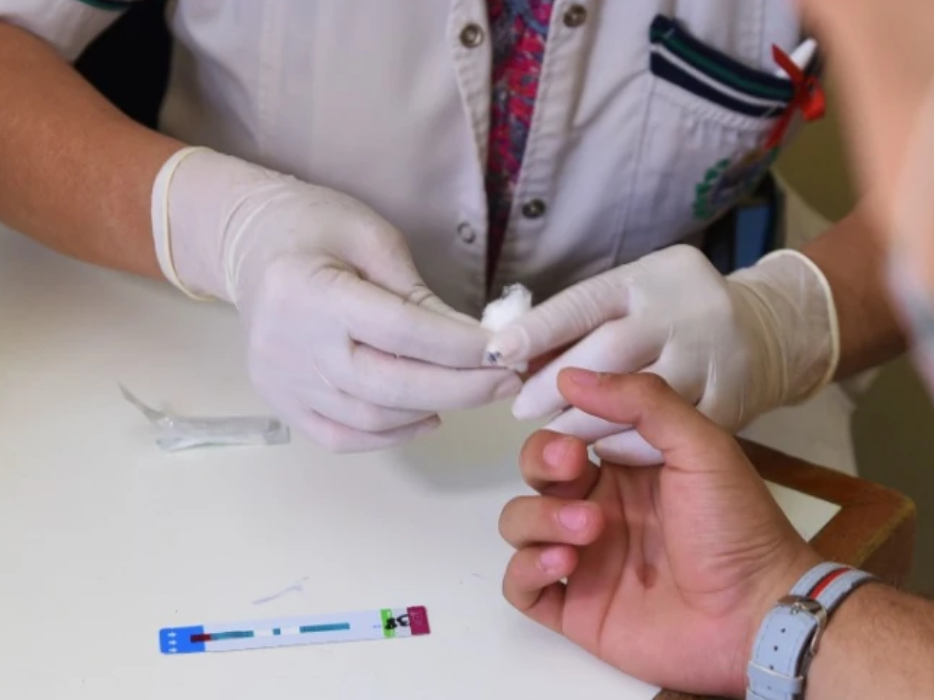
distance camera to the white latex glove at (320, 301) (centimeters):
90.7
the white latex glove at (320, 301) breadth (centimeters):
8.1
